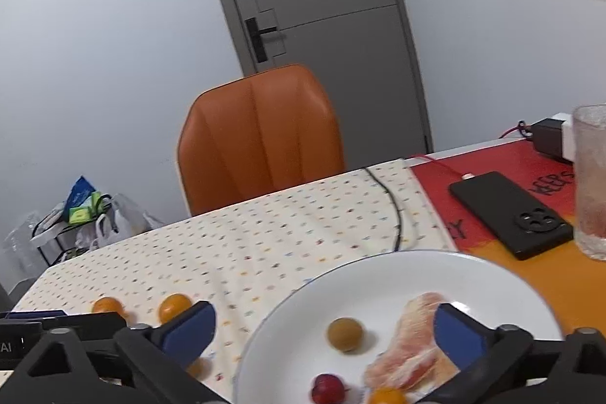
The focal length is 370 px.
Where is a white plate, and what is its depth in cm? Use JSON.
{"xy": [361, 267], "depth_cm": 29.5}
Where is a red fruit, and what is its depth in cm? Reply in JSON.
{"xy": [327, 389], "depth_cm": 21.0}
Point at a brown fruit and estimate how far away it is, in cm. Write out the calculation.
Location: (345, 334)
Opposite edges: (327, 329), (363, 340)
Size in the image = sqrt((363 - 327)**2 + (340 - 329)**2) = 38 px
Physical size ~ 2.8 cm
Depth = focal length * physical size / size in the image = 370 * 2.8 / 38 = 27.3 cm
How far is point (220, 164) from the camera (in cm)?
103.6
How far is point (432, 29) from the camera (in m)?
1.41
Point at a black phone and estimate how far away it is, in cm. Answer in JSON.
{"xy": [511, 214], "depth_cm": 34.6}
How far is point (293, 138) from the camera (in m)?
1.00
